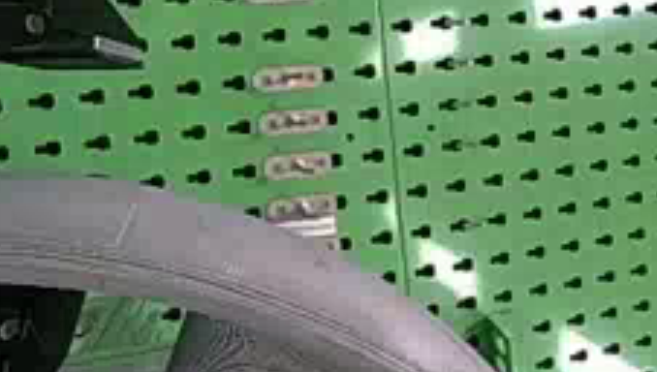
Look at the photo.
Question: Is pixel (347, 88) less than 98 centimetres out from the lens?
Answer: yes

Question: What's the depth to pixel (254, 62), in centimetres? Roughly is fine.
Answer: 71

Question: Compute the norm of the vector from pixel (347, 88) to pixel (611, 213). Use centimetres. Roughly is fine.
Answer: 39

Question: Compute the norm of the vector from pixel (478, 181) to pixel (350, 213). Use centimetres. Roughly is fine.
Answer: 16

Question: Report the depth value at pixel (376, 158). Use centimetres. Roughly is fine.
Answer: 75

